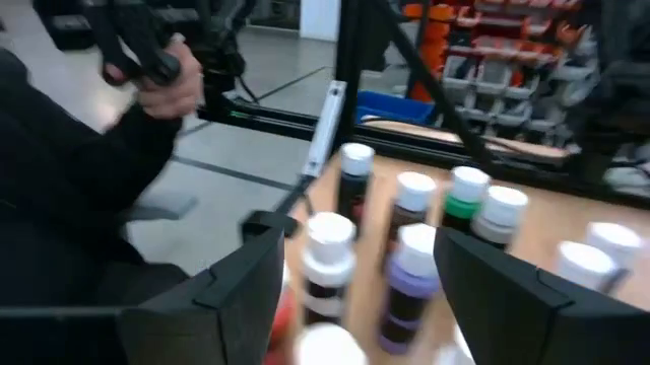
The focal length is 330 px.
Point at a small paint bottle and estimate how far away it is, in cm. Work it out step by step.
Pixel: (328, 252)
Opposite edges: (304, 268), (353, 268)
Size in pixels = 353 - 304 = 49 px
Physical size ~ 3.2 cm
Depth = focal length * physical size / size in pixels = 330 * 3.2 / 49 = 21.6 cm
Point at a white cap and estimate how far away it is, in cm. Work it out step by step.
Pixel: (416, 186)
Opposite edges: (415, 211), (416, 174)
Size in pixels = sqrt((416 - 415)**2 + (211 - 174)**2) = 37 px
Physical size ~ 3.0 cm
Depth = focal length * physical size / size in pixels = 330 * 3.0 / 37 = 26.8 cm
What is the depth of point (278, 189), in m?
1.95
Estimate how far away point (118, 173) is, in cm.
49.5
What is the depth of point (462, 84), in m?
1.91
